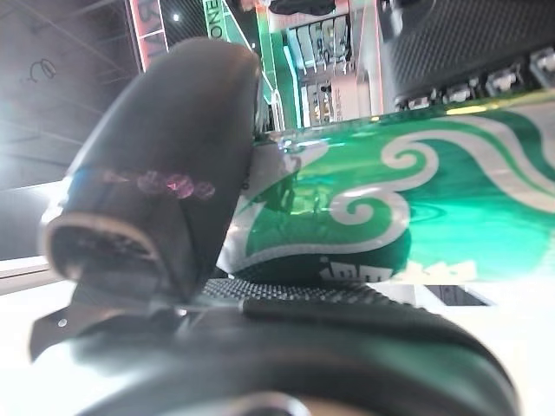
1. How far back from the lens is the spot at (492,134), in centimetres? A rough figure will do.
approx. 7 cm
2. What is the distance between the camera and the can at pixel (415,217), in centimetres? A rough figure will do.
approx. 7 cm
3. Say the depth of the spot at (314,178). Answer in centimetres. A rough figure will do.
approx. 7 cm
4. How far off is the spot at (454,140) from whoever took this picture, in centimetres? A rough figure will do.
approx. 7 cm
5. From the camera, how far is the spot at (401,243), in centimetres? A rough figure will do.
approx. 7 cm
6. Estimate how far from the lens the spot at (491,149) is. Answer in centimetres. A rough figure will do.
approx. 7 cm
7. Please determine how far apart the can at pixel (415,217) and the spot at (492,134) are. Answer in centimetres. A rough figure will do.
approx. 3 cm
